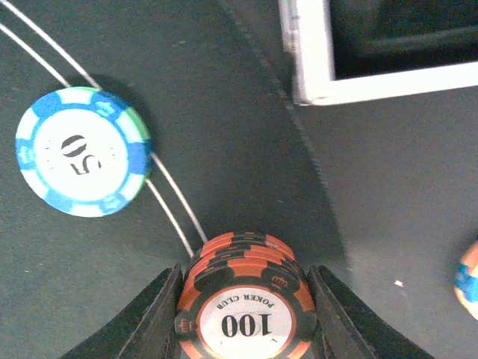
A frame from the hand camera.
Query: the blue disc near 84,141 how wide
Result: 0.040 meters
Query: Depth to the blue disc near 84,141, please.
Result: 0.087 meters
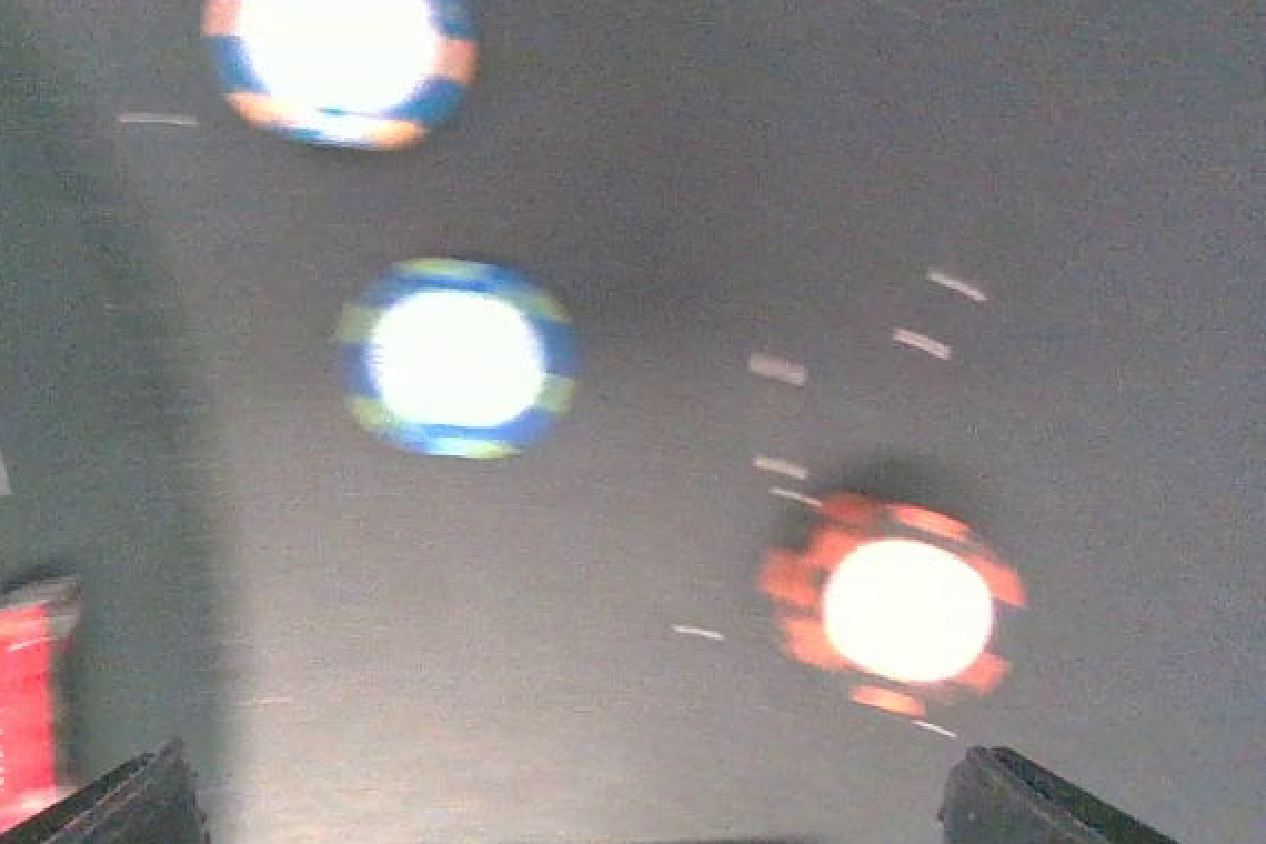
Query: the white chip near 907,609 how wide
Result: 0.033 meters
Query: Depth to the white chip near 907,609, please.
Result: 0.168 meters
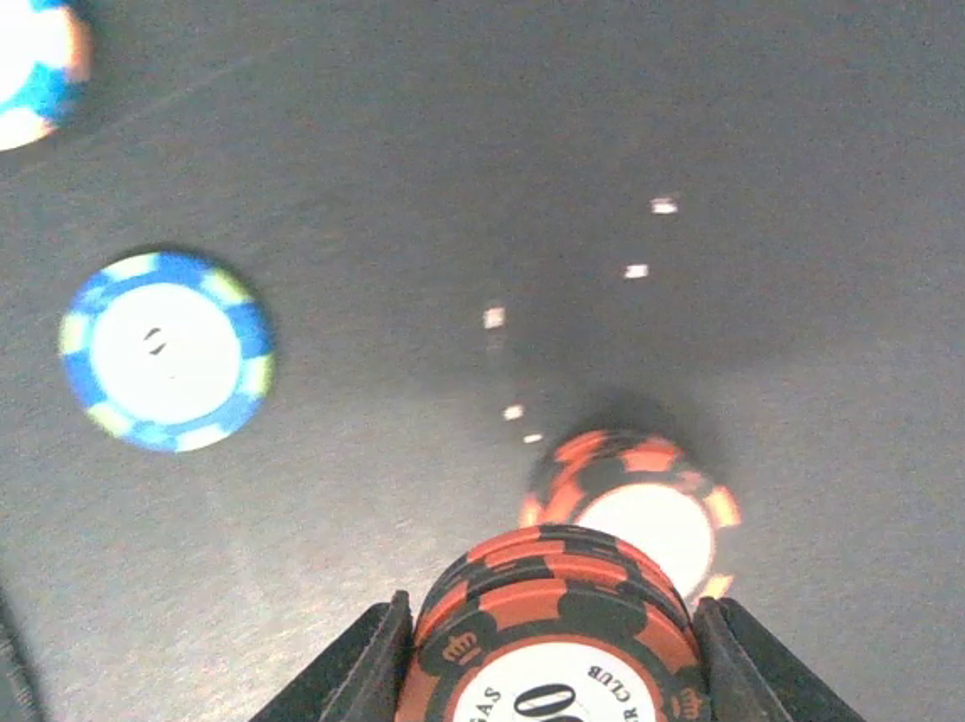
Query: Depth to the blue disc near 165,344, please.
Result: 0.131 meters
